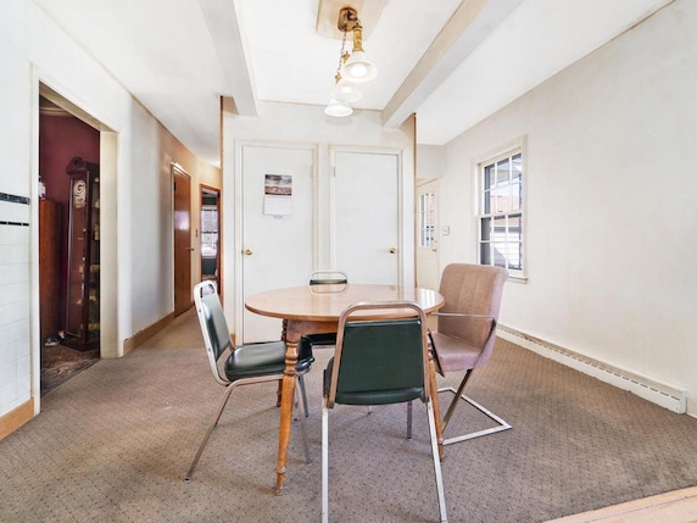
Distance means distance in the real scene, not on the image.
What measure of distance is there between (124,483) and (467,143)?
452 centimetres

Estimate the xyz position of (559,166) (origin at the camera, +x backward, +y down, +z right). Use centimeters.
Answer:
(-289, -83, 186)

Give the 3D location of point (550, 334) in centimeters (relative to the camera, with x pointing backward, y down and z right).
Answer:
(-305, 67, 187)

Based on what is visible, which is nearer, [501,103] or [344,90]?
[344,90]

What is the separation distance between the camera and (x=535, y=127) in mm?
3152

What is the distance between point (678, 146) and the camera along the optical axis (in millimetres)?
1998

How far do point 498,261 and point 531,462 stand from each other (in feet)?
8.84

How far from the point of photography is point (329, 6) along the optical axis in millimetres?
2053

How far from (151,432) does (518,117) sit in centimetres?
399

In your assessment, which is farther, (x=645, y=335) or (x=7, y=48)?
(x=645, y=335)

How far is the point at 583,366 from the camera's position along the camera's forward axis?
265 centimetres

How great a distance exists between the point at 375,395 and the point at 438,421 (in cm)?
58

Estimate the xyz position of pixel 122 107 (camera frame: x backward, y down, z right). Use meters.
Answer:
(-3.15, -1.41, -2.07)

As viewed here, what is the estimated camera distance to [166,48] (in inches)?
99.9

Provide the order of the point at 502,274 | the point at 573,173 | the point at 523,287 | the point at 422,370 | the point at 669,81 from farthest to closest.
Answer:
1. the point at 523,287
2. the point at 573,173
3. the point at 669,81
4. the point at 502,274
5. the point at 422,370

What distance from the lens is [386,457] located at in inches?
64.2

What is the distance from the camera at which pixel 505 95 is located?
3.32m

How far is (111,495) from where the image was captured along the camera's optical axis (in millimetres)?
1415

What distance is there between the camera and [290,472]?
1.53 m

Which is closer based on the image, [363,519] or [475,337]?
[363,519]

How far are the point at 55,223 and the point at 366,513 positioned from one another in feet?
12.8

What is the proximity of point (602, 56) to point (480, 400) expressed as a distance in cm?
267

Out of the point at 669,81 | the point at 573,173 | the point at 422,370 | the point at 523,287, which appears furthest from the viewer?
the point at 523,287
